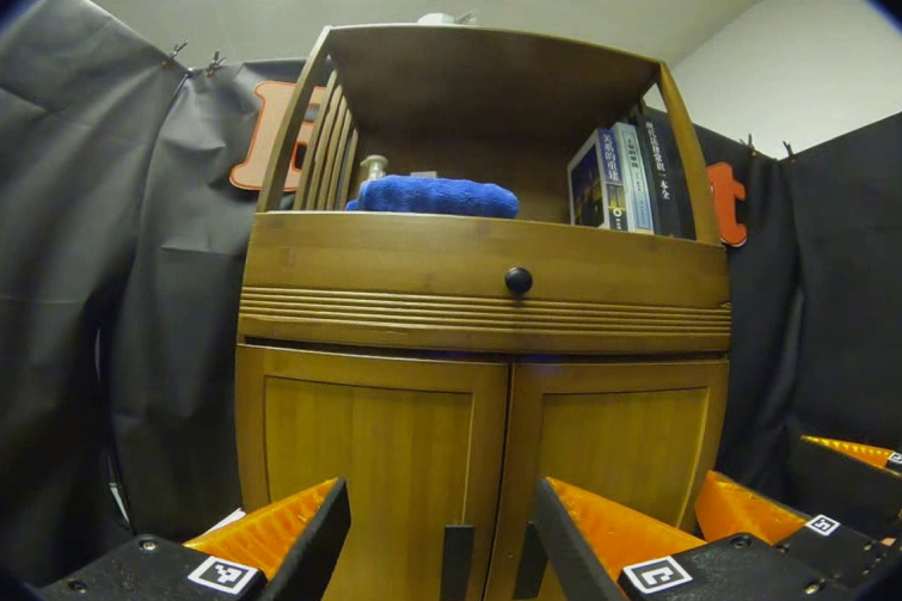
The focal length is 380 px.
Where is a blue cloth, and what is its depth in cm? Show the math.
Pixel: (434, 195)
Edge pixels: (359, 192), (518, 199)
Size in pixels = √((518 − 359)² + (199 − 192)²) = 159 px
Physical size ≈ 17.6 cm
Distance from the camera = focal length × physical size ÷ size in pixels = 380 × 17.6 ÷ 159 = 42.1 cm
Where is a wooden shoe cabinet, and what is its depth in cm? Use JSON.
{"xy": [480, 288], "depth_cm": 34.6}
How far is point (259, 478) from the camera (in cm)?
32.6
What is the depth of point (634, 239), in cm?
35.3
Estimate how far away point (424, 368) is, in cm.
33.9
